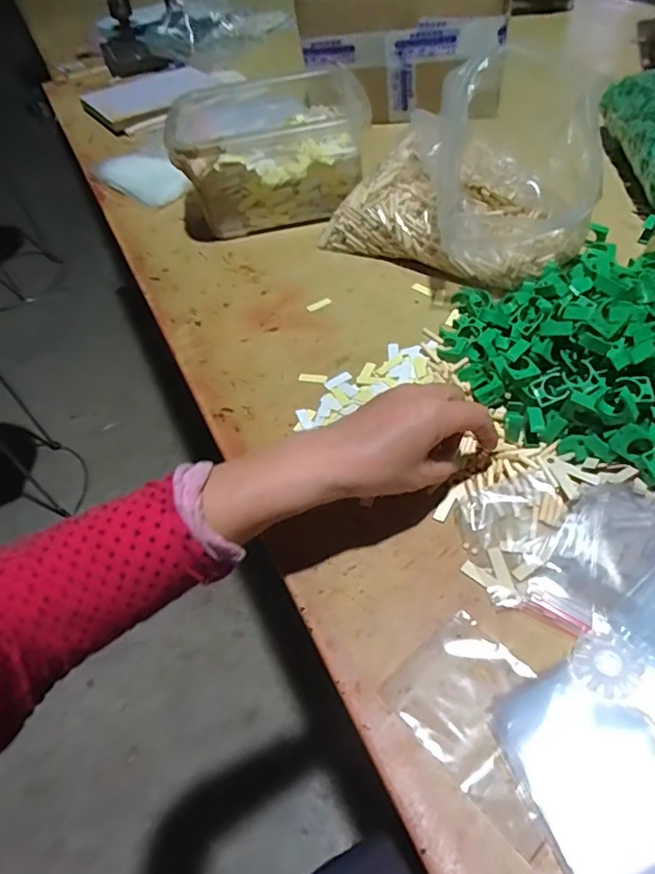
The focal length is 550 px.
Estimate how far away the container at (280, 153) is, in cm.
70.5
